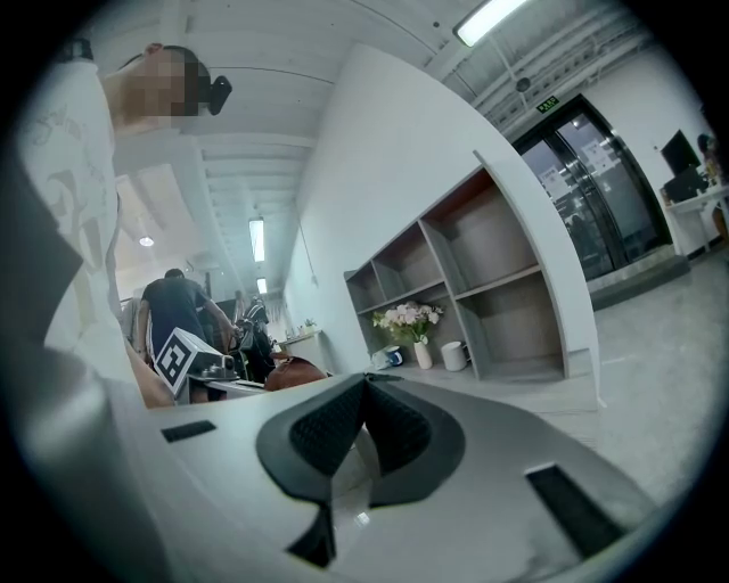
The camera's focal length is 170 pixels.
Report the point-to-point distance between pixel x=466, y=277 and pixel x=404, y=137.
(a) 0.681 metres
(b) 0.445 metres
a
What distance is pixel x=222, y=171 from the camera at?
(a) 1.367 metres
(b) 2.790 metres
a
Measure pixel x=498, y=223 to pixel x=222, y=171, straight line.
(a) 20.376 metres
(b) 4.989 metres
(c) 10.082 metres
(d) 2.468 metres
d
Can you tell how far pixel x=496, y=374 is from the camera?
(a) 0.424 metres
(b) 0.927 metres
a
